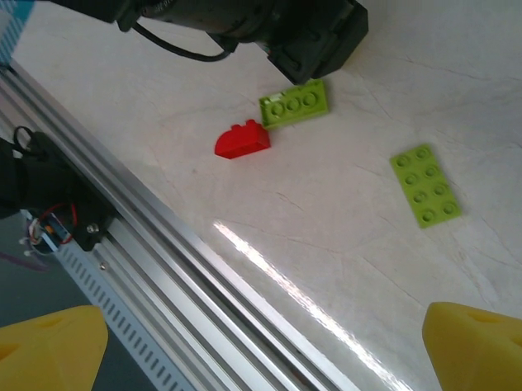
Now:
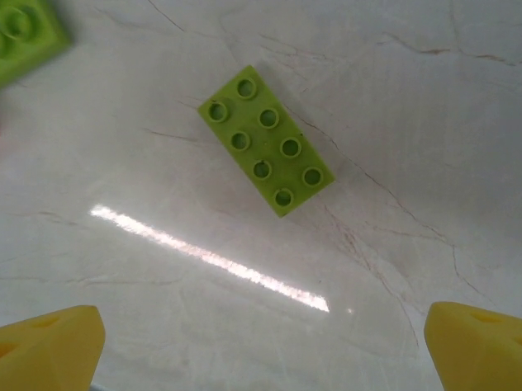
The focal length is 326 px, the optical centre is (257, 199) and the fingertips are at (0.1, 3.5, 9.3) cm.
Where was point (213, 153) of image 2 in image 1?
[388, 184]
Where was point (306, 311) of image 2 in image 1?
[420, 295]
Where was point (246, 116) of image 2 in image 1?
[417, 168]
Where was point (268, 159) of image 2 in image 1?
[424, 193]
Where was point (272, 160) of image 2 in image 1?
[426, 194]
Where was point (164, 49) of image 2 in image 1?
[377, 125]
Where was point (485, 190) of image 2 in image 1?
out of view
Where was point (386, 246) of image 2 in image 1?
[486, 267]
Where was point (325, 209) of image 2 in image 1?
[450, 233]
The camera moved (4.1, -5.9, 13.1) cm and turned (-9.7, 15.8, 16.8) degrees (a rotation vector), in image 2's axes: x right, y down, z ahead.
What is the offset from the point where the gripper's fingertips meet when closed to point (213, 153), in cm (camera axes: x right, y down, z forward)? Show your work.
In image 1: (388, 184)
Lens distortion: small
With the camera's turn undone = (388, 184) rotated by (9.7, -15.8, -16.8) degrees = (278, 108)
Parallax in x = 278 - 213 = 65 px
Pixels from centre = 278 - 257 = 21 px
Depth = (focal length * move right - pixels from centre * move ahead) / parallax = (326 * 4.1 - 21 * 13.1) / 65 = (1336.6 - 275.1) / 65 = 1061.5 / 65 = 16.3 cm
Right of the camera = (x - centre x) * depth / focal length = (213 - 257) * 16.3 / 326 = -2.2 cm
Down from the camera = (y - centre y) * depth / focal length = (153 - 199) * 16.3 / 326 = -2.3 cm
Offset = (right, down, depth) - fingertips = (-2.2, -2.3, 16.3) - (0.1, 3.5, 9.3) = (-2.3, -5.8, 7.0) cm
If I closed now, would that point be between the fingertips? no
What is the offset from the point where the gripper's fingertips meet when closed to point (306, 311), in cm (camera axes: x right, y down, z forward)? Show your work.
In image 1: (420, 295)
Lens distortion: small
With the camera's turn undone = (420, 295) rotated by (9.7, -15.8, -16.8) degrees = (328, 199)
Parallax in y = 199 - 311 = -112 px
Pixels from centre = 199 - 199 = 0 px
Depth = (focal length * move down - pixels from centre * move ahead) / parallax = (326 * (-5.9) - 0 * 13.1) / (-112) = (-1923.4 - 0) / (-112) = -1923.4 / (-112) = 17.2 cm
Right of the camera = (x - centre x) * depth / focal length = (306 - 257) * 17.2 / 326 = 2.6 cm
Down from the camera = (y - centre y) * depth / focal length = (311 - 199) * 17.2 / 326 = 5.9 cm
Offset = (right, down, depth) - fingertips = (2.6, 5.9, 17.2) - (0.1, 3.5, 9.3) = (2.5, 2.4, 7.9) cm
If I closed now, would that point be between the fingertips? no
